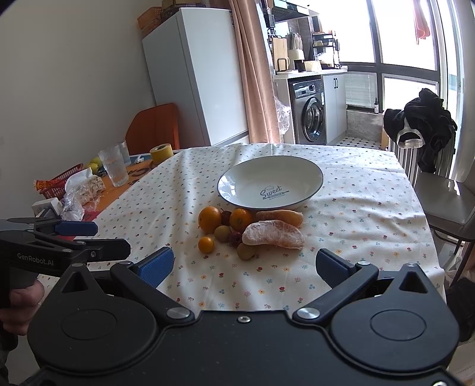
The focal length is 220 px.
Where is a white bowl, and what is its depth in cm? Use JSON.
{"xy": [269, 183], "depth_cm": 47.2}
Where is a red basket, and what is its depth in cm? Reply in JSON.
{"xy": [58, 192], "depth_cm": 59.8}
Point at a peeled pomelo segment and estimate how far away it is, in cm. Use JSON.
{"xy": [274, 232], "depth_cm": 31.0}
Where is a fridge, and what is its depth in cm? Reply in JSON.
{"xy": [192, 58], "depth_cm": 99.3}
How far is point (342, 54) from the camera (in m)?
2.223
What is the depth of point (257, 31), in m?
1.149
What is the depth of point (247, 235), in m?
0.300
